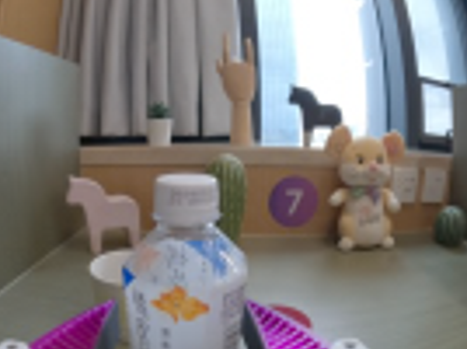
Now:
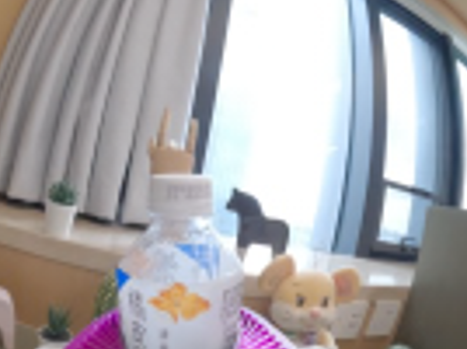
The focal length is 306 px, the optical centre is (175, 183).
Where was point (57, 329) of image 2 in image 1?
hidden
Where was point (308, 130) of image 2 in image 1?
[344, 39]
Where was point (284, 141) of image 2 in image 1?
[324, 51]
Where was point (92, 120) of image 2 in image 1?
[160, 58]
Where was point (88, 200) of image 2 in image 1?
[172, 124]
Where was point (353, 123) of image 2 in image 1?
[382, 29]
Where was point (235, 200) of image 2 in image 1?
[294, 95]
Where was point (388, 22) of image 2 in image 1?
out of view
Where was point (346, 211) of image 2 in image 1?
[392, 107]
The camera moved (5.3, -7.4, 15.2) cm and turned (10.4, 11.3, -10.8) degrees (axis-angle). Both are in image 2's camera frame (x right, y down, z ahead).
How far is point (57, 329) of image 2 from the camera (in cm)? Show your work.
Same point in image 1: hidden, so can't triangulate
Depth by eye ≈ 41.8 cm
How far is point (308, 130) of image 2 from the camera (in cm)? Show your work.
Same point in image 1: (344, 39)
Lens distortion: too large to triangulate
Depth by eye ≈ 118.9 cm
